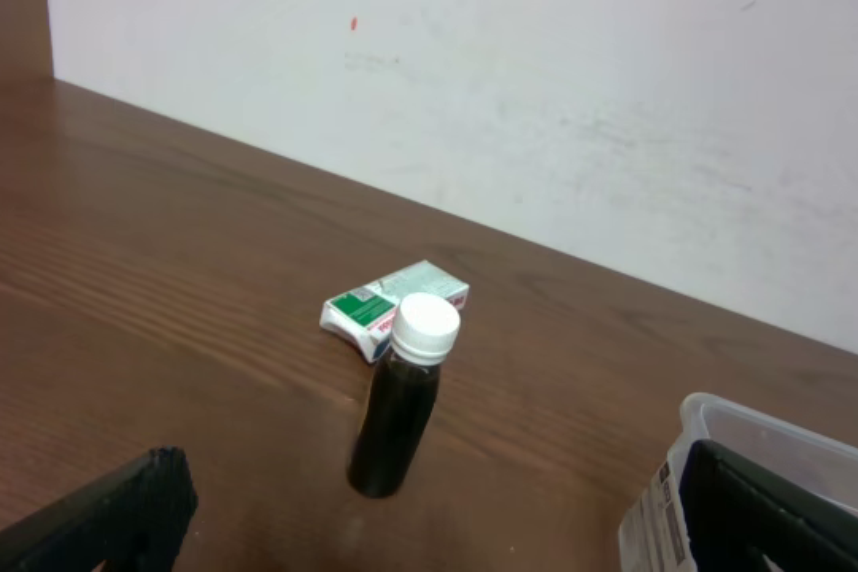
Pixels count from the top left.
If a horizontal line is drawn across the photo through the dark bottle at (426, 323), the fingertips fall below it.
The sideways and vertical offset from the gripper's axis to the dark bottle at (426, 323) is 1 mm right and 44 mm down.
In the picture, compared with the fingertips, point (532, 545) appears lower.
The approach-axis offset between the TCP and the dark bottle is 129 mm.
